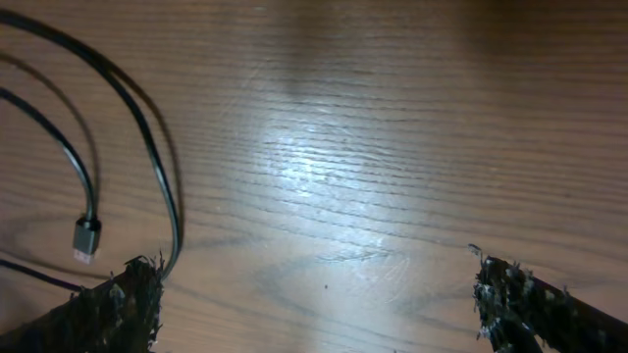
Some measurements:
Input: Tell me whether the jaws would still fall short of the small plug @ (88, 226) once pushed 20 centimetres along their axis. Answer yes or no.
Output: No
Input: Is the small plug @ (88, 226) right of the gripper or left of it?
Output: The small plug @ (88, 226)? left.
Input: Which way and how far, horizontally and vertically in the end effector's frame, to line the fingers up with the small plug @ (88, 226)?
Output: Move the gripper 15.3 centimetres left and 5.1 centimetres down.
